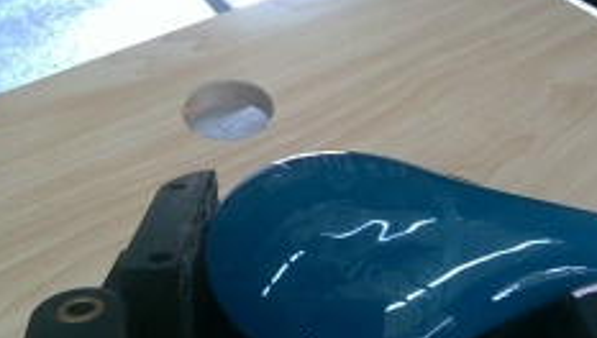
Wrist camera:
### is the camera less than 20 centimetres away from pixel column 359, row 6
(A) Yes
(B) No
(B) No

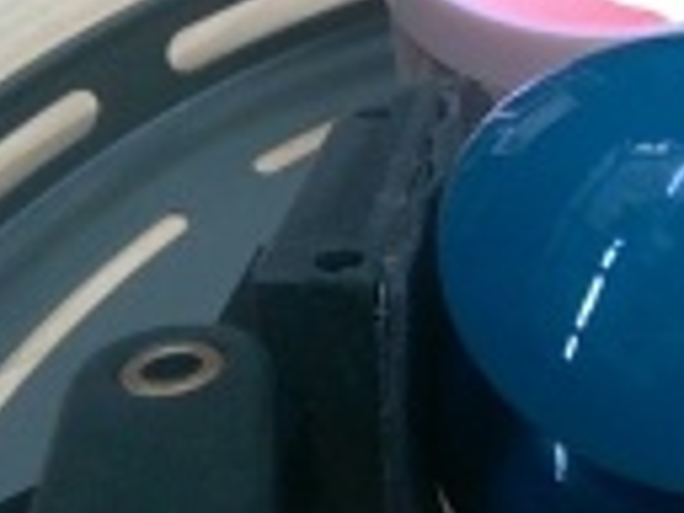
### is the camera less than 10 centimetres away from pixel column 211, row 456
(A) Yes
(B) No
(A) Yes

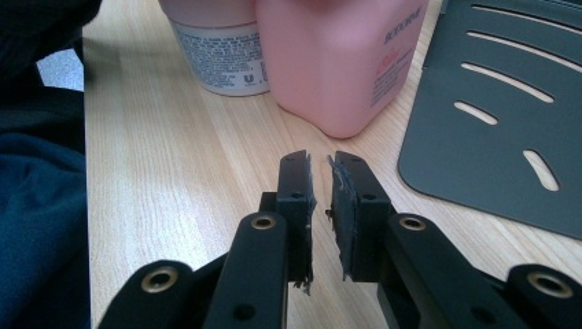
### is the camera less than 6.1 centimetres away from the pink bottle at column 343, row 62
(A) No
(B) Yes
(A) No

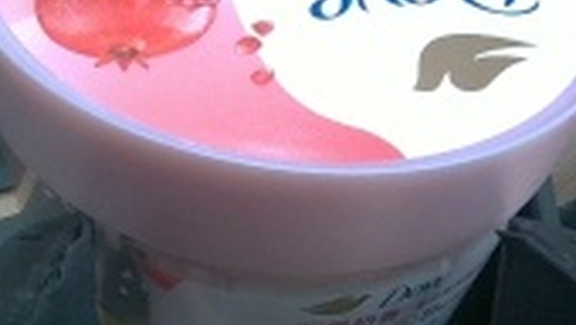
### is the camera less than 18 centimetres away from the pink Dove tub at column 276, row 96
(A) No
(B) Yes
(B) Yes

